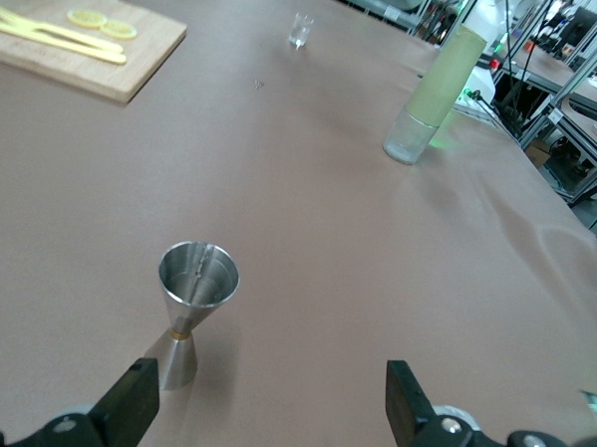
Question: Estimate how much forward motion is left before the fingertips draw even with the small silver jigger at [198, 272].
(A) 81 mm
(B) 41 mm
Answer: A

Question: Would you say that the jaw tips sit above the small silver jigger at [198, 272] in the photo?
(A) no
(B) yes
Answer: A

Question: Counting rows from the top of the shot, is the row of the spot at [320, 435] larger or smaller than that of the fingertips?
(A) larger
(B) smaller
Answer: A

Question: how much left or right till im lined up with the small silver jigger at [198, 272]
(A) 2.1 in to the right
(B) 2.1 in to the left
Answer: B

